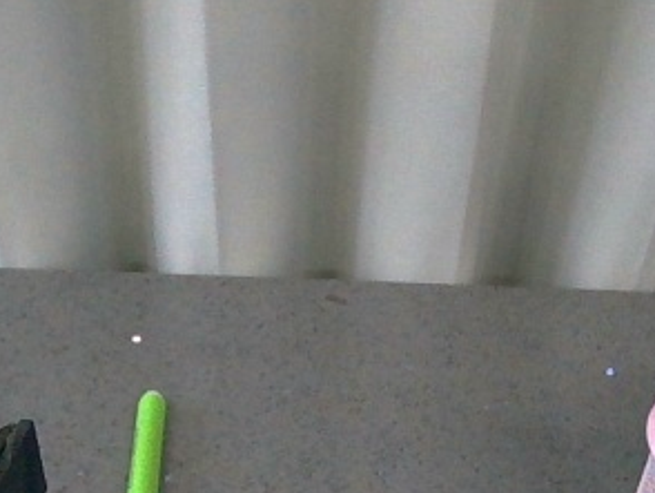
Q: distance from camera to the surface at (453, 108)? Use a full sentence.
A: The camera's distance to the surface at (453, 108) comes out to 58.6 cm.
Q: Compare the depth of the surface at (326, 230) and the surface at (275, 54); which is closer to the camera? Use a full sentence.
A: Checking the surface at (326, 230) against the surface at (275, 54), the one with less depth is the surface at (275, 54).
Q: what depth is the surface at (139, 128) at
Use a full sentence.
A: The depth of the surface at (139, 128) is 62.9 cm.
Q: does the surface at (526, 342) exceed 100 cm in distance from the camera
A: no
Q: Need depth of the surface at (620, 141) from the camera. Use a full sentence.
A: Along the camera's viewing axis, the surface at (620, 141) is 60.9 cm out.
Q: From the camera, how far is the surface at (3, 266)? Use a full sentence.
A: The surface at (3, 266) is at a depth of 65.0 cm.
